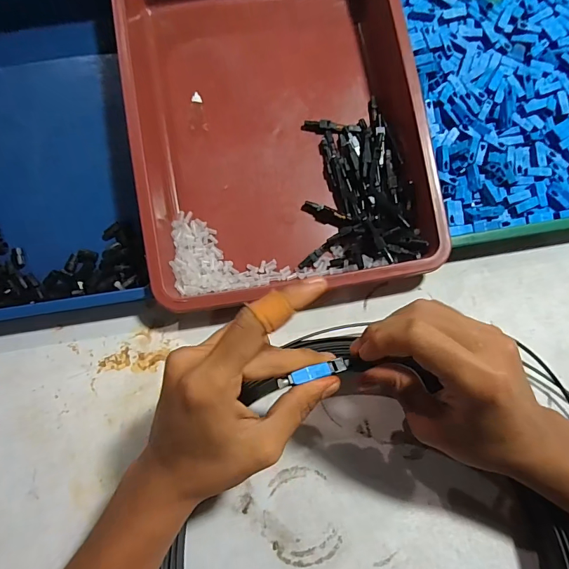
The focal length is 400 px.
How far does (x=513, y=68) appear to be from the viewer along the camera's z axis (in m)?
0.431

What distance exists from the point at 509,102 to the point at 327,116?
18.4 cm

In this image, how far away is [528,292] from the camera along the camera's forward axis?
14.92 inches

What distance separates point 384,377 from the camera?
10.16 inches

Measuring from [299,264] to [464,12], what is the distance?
1.042ft

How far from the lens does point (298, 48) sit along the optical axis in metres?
0.441

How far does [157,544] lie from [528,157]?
18.38 inches

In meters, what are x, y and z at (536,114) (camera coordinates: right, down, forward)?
(0.254, -0.170, 0.419)

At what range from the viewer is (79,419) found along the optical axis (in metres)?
0.330

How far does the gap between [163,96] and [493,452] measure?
16.73 inches

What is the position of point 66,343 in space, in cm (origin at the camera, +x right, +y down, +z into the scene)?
(-20.2, 5.6, 36.9)

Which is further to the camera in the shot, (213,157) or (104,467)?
(213,157)

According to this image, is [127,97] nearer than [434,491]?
No

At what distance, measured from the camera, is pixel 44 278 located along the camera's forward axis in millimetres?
390

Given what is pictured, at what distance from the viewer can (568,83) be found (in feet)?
1.400

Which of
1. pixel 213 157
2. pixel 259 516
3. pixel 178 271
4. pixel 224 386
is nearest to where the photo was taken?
pixel 224 386

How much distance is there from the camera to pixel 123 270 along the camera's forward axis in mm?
386

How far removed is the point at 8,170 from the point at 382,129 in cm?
37.4

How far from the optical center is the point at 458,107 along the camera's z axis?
41.8cm

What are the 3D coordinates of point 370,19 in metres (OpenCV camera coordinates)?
(0.088, -0.267, 0.429)

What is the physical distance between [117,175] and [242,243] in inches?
5.56

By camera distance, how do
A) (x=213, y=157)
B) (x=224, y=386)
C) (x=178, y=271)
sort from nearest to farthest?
(x=224, y=386) → (x=178, y=271) → (x=213, y=157)
